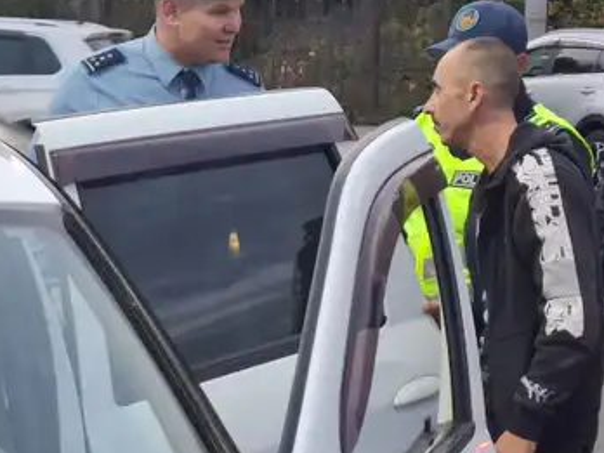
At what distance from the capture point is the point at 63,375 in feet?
8.71

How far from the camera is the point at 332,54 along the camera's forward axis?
27358 mm

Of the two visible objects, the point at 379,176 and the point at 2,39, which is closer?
the point at 379,176

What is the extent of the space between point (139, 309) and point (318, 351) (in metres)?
0.27

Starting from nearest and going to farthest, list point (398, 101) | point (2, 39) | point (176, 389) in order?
1. point (176, 389)
2. point (2, 39)
3. point (398, 101)

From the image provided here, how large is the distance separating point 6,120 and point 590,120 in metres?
15.7

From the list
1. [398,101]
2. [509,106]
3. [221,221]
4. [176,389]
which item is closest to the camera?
[176,389]

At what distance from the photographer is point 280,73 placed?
1071 inches

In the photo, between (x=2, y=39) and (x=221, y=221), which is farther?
(x=2, y=39)

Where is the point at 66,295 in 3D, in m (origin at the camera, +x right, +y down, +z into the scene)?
(-0.33, 0.10, 2.61)

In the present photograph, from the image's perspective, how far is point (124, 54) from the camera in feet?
15.4

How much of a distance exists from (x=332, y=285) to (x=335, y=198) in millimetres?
166

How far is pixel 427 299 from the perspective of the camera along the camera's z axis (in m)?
3.73

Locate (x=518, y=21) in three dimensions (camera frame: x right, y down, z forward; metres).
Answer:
(0.58, -0.55, 5.02)

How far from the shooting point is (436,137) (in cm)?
544

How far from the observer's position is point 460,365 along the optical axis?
358 cm

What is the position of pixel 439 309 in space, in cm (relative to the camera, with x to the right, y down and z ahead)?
(27, 16, 366)

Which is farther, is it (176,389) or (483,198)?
(483,198)

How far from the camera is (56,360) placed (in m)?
2.66

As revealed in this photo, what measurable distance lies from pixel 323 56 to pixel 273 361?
78.9 ft

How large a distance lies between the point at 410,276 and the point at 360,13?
27.1 meters

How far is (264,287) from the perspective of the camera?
11.6 ft

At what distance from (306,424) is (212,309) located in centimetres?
83
